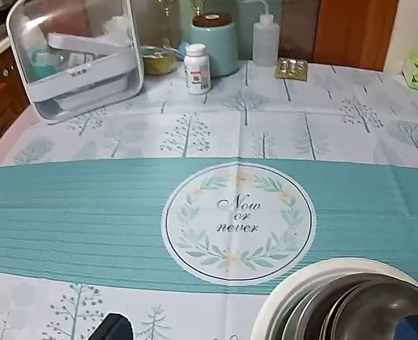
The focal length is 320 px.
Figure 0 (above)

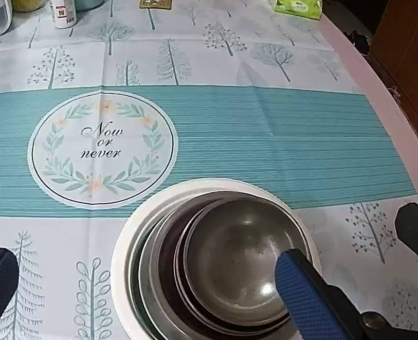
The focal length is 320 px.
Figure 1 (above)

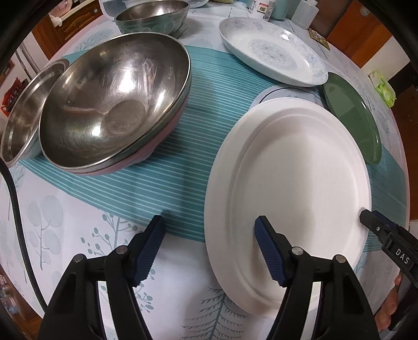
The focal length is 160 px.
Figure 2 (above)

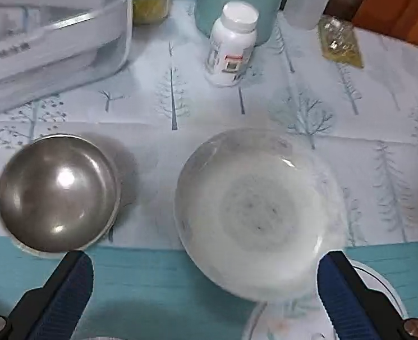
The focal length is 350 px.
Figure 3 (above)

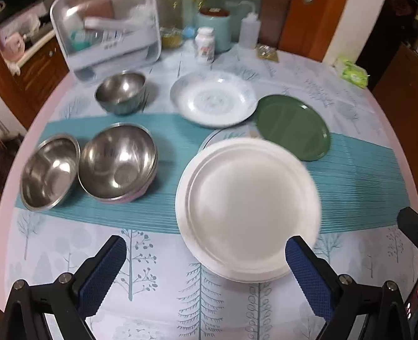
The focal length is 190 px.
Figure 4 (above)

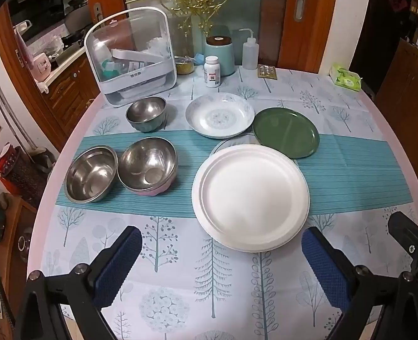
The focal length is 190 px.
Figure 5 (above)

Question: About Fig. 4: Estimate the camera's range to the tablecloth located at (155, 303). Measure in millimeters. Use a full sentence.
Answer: The tablecloth located at (155, 303) appears at a camera distance of 222 millimeters.

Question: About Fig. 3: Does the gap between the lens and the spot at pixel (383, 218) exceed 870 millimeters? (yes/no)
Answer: No

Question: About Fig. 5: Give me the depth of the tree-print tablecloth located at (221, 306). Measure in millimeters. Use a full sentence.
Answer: From the lens, the tree-print tablecloth located at (221, 306) is about 259 millimeters away.

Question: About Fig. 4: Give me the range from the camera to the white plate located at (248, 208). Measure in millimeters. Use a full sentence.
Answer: In camera coordinates, the white plate located at (248, 208) has a depth of 299 millimeters.

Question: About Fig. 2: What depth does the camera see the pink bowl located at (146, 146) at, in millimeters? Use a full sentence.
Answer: The pink bowl located at (146, 146) appears at a camera distance of 86 millimeters.

